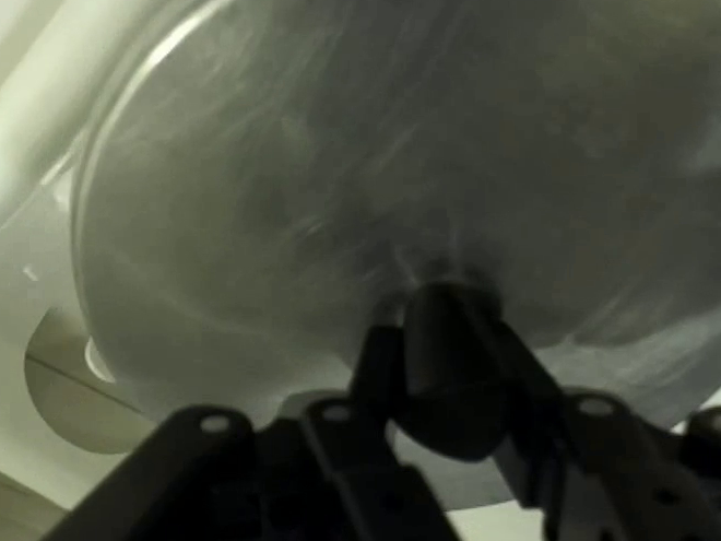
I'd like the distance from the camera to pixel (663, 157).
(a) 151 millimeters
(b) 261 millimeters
a
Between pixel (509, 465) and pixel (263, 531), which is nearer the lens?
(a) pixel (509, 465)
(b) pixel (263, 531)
b
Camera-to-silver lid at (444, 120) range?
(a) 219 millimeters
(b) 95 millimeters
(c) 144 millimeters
c
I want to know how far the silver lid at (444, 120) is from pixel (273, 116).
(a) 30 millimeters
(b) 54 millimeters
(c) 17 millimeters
a
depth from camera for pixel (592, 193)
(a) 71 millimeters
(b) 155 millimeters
b
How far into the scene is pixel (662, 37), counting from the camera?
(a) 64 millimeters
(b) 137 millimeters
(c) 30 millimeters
b
